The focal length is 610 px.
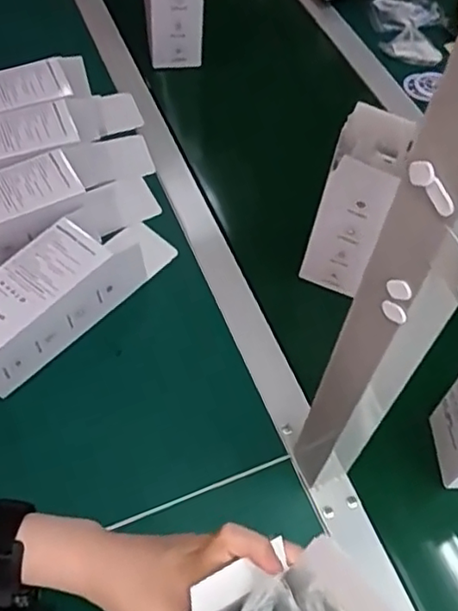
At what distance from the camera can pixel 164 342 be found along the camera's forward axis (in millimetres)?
661

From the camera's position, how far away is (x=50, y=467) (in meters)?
0.652

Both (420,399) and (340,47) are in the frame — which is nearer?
(420,399)

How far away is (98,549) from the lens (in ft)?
1.241

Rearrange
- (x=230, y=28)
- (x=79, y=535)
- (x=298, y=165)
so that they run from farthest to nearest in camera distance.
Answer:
(x=298, y=165), (x=230, y=28), (x=79, y=535)

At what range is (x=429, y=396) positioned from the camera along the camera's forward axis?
60.2 cm

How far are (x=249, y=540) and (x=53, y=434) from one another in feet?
1.173

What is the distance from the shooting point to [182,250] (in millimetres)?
705

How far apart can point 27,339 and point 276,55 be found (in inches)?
43.40

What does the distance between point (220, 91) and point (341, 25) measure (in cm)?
49.0

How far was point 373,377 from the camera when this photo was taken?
1.221 ft

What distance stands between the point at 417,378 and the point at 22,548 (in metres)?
0.390

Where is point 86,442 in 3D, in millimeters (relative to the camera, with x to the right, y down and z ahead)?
(-151, 145, 655)

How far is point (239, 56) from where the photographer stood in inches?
54.33

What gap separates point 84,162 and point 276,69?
35.27 inches

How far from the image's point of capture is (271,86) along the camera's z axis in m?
1.508

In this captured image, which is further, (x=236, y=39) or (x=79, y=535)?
(x=236, y=39)

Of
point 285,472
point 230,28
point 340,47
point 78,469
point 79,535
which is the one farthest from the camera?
point 230,28

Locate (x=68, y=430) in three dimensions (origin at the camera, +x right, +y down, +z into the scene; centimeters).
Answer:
(-16.9, 13.1, 65.0)

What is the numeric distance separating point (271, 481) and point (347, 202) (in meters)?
0.273

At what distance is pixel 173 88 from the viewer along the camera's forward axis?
1386 mm

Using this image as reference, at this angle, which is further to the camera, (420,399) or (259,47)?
(259,47)

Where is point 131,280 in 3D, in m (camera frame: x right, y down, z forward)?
(-0.104, -0.026, 0.651)
